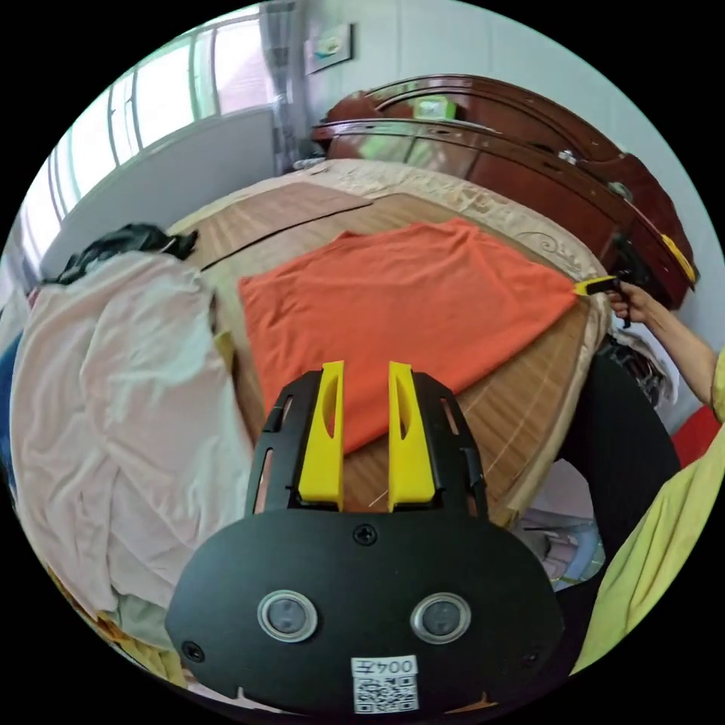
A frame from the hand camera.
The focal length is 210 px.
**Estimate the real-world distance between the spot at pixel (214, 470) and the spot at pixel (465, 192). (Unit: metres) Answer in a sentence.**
A string stretched from the spot at pixel (214, 470) to the spot at pixel (465, 192) would measure 0.992 metres.

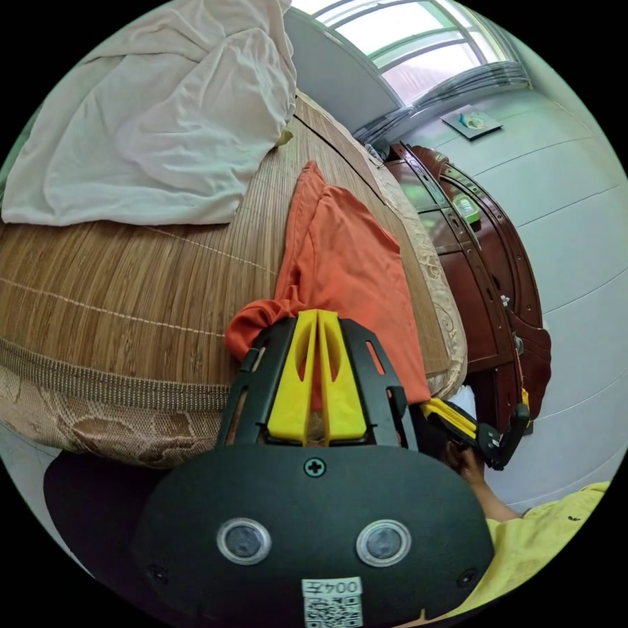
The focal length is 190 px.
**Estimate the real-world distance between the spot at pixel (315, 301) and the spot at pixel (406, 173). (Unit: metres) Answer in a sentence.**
A string stretched from the spot at pixel (315, 301) to the spot at pixel (406, 173) would measure 1.642 metres.

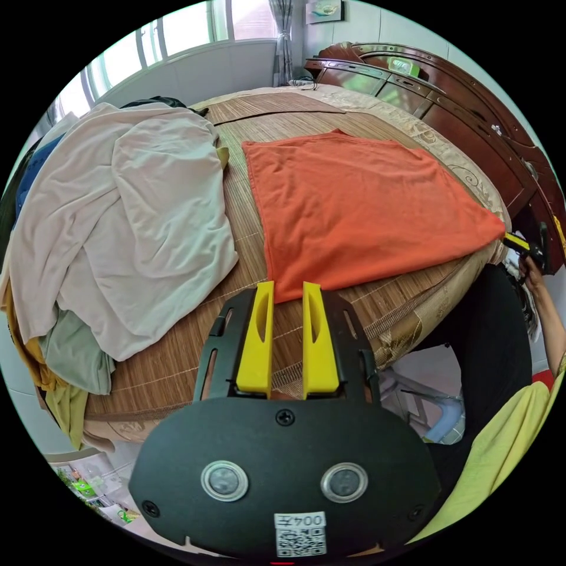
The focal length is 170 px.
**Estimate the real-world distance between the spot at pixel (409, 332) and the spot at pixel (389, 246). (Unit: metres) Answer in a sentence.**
A string stretched from the spot at pixel (409, 332) to the spot at pixel (389, 246) would measure 0.114 metres.

